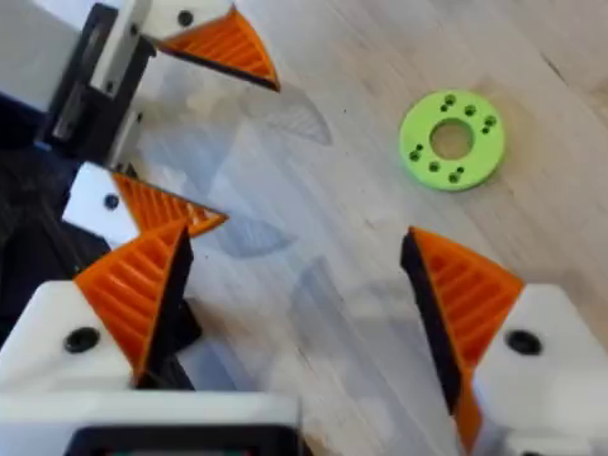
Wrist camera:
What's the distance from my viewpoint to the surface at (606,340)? Approximately 15.5in.
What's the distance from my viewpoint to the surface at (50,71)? Approximately 10.7in.
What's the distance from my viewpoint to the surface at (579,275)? Approximately 15.7in.
